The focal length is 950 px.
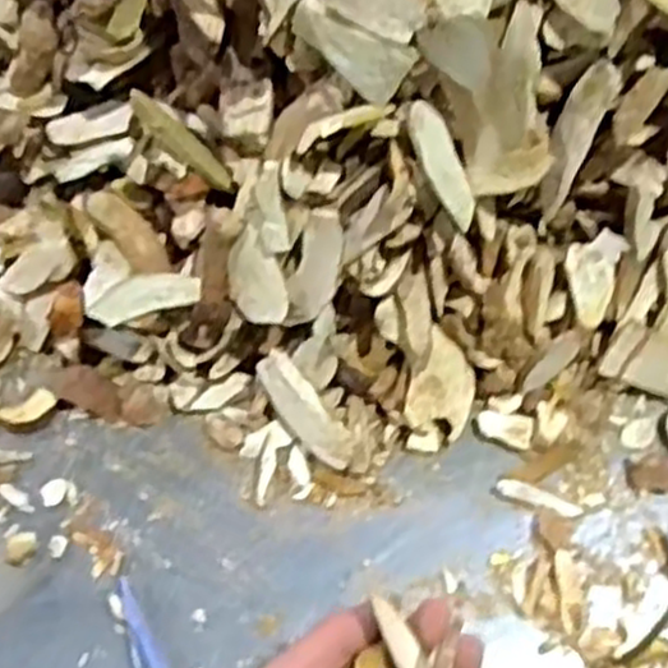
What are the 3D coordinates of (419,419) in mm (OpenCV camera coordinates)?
(44, 44, 487)

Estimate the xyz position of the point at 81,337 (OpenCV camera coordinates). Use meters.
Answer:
(-0.133, 0.002, 0.500)

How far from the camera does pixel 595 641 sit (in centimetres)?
44.0

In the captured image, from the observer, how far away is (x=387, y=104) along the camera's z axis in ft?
1.43

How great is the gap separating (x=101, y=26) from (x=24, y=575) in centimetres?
26.5

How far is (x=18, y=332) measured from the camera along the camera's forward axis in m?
0.51

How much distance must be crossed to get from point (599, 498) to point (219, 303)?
0.21m

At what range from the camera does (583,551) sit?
46.4cm

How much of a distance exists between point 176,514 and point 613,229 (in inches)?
10.52

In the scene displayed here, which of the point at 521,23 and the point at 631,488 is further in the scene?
the point at 631,488

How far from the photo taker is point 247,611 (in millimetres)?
452

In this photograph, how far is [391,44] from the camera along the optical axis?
0.41 m

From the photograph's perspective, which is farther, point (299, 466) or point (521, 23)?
point (299, 466)

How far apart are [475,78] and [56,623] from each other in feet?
1.04

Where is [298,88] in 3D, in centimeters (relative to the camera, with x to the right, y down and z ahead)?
(-1.7, -11.9, 45.6)

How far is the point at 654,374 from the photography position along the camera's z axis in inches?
19.59

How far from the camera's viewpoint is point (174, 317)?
494mm

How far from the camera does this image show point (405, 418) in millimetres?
486

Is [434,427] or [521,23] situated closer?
[521,23]

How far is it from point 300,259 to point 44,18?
18.2 centimetres

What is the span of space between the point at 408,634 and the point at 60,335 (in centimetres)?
24.8
